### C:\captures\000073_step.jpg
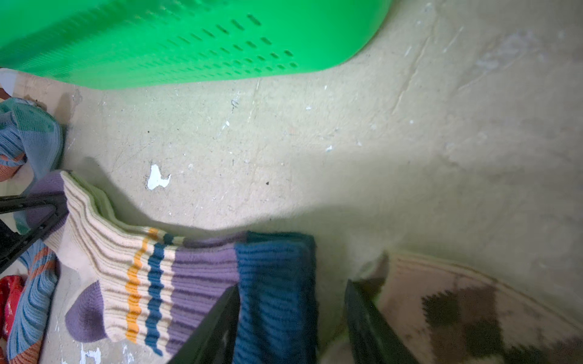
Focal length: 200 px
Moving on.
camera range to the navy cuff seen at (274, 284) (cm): 10.2
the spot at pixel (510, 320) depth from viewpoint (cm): 7.3
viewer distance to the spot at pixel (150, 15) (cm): 7.0
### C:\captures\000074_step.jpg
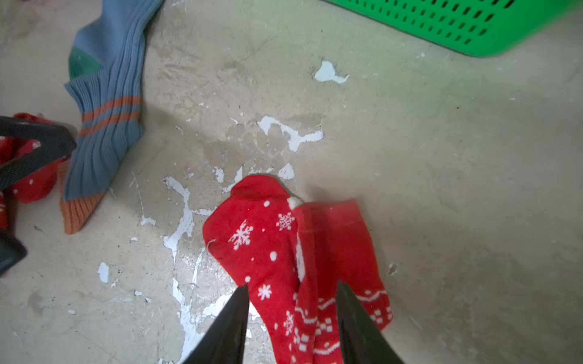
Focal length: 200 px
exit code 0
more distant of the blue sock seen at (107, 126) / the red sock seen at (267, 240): blue sock
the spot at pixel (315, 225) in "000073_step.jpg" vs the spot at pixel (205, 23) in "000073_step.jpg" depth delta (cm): 3.6
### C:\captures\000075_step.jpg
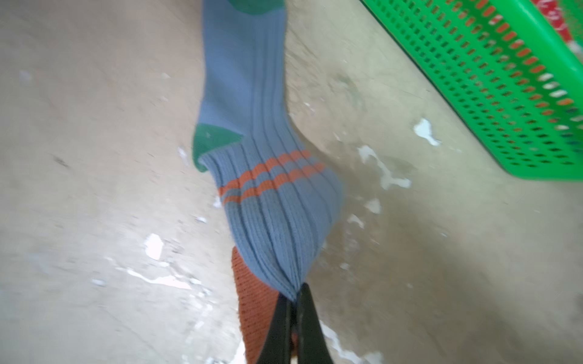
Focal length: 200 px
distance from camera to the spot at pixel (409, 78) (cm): 22.3
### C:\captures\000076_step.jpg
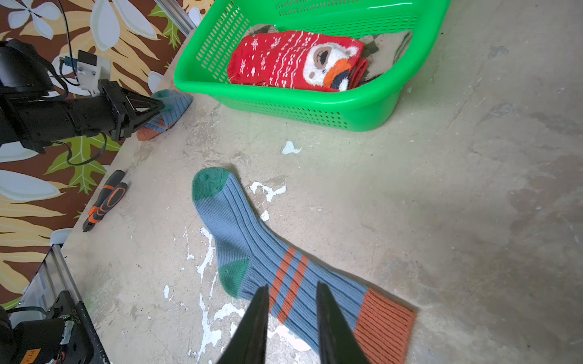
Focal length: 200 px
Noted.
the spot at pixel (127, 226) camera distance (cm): 42.0
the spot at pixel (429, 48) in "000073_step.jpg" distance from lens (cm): 9.6
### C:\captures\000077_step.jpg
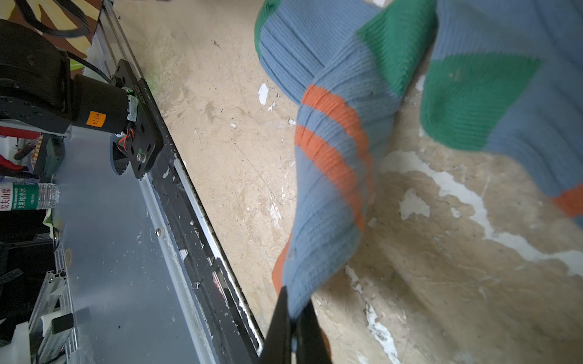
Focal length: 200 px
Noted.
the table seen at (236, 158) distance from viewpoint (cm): 19.5
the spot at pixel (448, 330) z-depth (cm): 10.5
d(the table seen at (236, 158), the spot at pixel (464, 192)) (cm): 16.9
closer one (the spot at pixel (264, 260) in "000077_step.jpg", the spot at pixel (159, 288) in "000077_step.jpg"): spot at pixel (264, 260) in "000077_step.jpg"
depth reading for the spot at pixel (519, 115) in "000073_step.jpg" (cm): 7.9
